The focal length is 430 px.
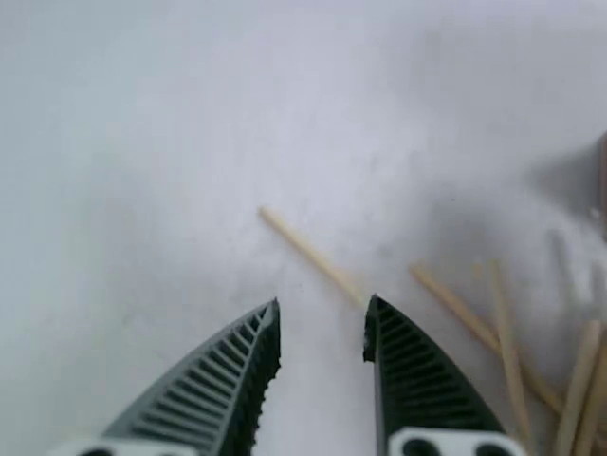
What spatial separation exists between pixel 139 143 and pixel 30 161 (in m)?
0.07

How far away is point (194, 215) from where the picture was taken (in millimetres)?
222

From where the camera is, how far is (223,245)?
213 millimetres

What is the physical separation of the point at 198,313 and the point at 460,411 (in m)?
0.14

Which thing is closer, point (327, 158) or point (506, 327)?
point (506, 327)

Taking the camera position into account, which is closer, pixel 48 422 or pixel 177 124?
pixel 48 422

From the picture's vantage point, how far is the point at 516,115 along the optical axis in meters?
0.22

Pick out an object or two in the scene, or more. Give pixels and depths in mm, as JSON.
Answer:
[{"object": "stray chopstick", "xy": [309, 254], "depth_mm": 206}]

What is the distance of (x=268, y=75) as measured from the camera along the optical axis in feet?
0.84

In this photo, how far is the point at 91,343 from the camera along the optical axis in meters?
0.20

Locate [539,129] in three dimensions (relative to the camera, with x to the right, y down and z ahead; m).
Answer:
(0.120, -0.050, 0.219)

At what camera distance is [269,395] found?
18.2 centimetres

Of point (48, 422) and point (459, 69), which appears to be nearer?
point (48, 422)

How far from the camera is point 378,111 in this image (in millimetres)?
235

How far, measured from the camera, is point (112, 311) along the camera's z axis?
206 millimetres

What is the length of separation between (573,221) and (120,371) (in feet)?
0.71

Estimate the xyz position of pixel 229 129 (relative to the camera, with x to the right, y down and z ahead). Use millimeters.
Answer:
(-43, -56, 243)

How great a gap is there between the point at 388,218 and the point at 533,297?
0.234 ft
